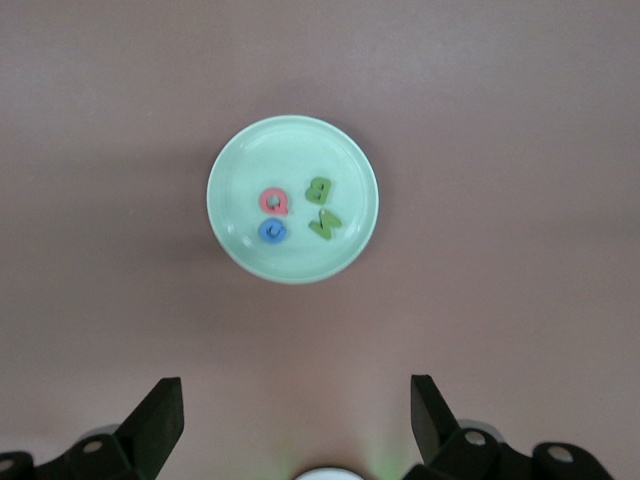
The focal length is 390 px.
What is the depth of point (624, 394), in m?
0.57
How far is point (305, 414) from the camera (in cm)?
58.2
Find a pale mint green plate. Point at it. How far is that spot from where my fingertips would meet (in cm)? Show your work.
Where the fingertips would meet: at (296, 382), depth: about 16.4 cm
Pale mint green plate: at (281, 152), depth: about 45.0 cm
Forward = object depth - fingertip depth = 45.0 - 16.4 = 28.6 cm
Right of the fingertips: about -3.7 cm
Down from the fingertips: about -16.3 cm
Total distance = sqrt(forward^2 + right^2 + down^2) = sqrt(28.6^2 + (-3.7)^2 + (-16.3)^2) = 33.1 cm
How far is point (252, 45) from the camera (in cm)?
41.5
